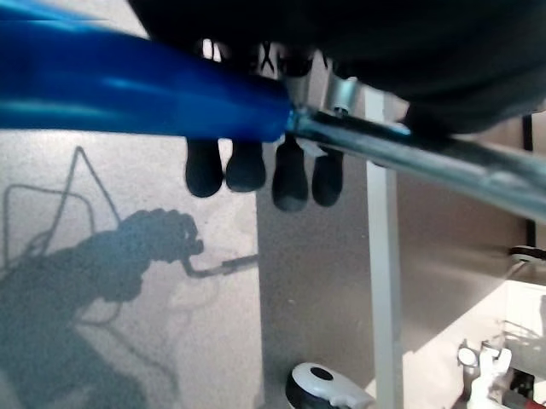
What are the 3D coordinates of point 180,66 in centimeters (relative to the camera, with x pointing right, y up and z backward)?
(-2.7, 4.3, -7.6)

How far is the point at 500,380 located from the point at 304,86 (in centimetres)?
159.6

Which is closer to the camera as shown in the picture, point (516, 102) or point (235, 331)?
point (516, 102)

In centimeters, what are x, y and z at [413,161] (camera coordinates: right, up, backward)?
(4.0, 1.6, -8.0)

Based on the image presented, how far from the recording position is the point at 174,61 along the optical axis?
7.5 cm

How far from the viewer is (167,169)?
392 mm

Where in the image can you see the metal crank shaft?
[409,157]

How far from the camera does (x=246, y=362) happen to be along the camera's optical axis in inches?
18.35

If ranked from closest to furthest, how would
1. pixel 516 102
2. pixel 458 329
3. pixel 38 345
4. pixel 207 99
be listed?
1. pixel 516 102
2. pixel 207 99
3. pixel 38 345
4. pixel 458 329

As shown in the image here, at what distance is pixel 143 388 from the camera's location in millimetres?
377

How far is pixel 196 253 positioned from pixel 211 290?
67 mm

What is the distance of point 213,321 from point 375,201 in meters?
0.31

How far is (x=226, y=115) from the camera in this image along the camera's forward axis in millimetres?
89

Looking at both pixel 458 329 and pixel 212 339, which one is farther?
pixel 458 329

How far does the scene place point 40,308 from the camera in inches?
12.30

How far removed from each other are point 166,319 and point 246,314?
0.13 m

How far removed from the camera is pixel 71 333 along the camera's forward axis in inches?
12.96

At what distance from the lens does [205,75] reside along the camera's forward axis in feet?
0.27
